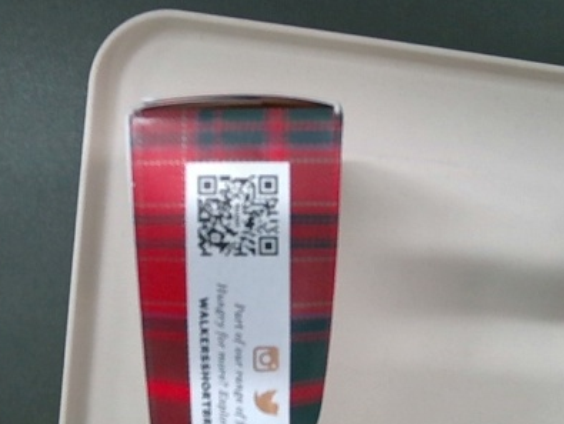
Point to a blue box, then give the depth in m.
not in this picture
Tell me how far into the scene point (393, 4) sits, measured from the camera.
0.258 m
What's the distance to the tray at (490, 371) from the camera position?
0.268 m
